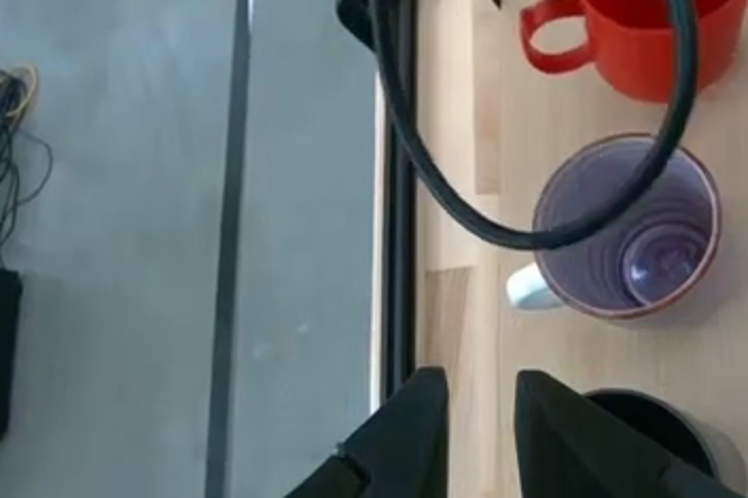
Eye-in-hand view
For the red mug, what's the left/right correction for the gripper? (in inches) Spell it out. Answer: Four inches to the right
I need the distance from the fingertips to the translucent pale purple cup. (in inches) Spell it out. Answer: Twelve inches
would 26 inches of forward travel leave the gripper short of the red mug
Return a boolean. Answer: False
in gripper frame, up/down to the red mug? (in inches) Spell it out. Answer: Three inches up
